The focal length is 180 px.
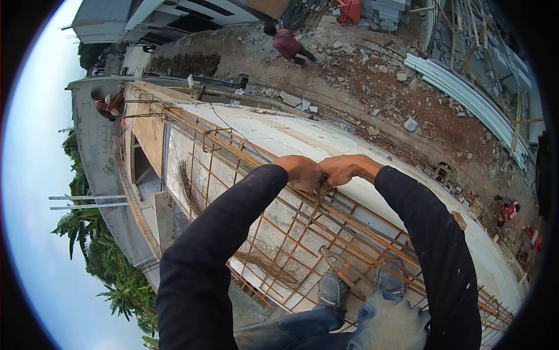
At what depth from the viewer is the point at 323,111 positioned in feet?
13.30

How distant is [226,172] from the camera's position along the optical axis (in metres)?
0.69

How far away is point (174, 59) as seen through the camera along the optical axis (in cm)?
713.5

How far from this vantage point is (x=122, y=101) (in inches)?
88.26

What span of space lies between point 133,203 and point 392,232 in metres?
2.98

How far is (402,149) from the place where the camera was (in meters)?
3.20

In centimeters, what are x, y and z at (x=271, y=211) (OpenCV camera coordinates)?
(-2.0, 11.5, 59.2)

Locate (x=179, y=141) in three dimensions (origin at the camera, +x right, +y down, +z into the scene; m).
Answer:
(-0.547, -0.197, 0.877)

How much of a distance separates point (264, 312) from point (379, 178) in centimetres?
332.6

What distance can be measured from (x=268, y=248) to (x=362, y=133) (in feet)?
12.70

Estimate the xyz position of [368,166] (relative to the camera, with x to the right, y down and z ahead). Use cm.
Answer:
(17.0, -2.0, 30.3)

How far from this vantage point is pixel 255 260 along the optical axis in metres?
0.64

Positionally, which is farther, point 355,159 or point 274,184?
point 355,159

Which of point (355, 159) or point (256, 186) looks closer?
point (256, 186)

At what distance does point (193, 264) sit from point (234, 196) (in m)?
0.11

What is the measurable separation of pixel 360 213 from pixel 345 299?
0.31m

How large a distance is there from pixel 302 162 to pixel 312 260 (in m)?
0.40

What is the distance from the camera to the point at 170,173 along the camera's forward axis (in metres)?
1.00

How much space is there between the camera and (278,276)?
1.958 ft

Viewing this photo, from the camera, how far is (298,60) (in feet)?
12.99
